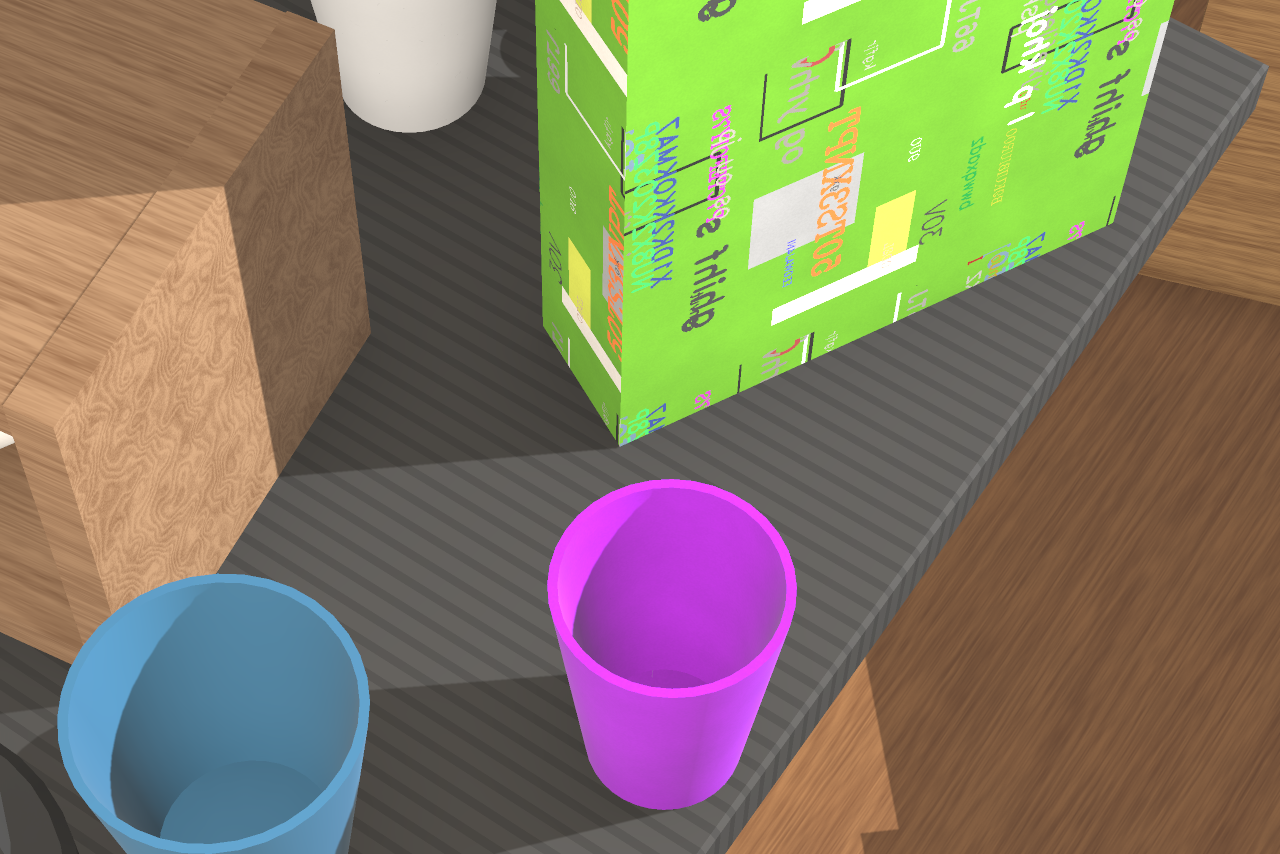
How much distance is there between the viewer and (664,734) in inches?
31.68

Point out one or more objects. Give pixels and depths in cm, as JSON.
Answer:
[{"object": "cup", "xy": [670, 625], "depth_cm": 87.1}]

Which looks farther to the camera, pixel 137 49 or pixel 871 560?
pixel 871 560

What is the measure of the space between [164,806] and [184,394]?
13.5 cm

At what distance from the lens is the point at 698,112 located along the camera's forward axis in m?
0.804

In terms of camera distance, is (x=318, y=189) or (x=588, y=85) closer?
(x=588, y=85)

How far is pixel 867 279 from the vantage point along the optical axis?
937mm

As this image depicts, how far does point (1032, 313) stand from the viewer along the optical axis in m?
0.976

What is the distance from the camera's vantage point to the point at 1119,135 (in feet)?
3.106

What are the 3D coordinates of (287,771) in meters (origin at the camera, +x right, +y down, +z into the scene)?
(-0.114, 0.111, 0.869)

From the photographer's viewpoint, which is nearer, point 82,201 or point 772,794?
point 82,201

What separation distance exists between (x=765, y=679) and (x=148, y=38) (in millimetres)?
271

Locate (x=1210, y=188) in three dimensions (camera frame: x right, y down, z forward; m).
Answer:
(0.403, -0.169, 1.904)

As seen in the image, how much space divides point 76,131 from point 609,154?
0.160 meters

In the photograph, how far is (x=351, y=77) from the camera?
0.993 meters

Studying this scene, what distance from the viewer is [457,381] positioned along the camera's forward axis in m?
0.956

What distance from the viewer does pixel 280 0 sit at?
1049 millimetres

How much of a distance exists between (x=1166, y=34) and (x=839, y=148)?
24.3 cm
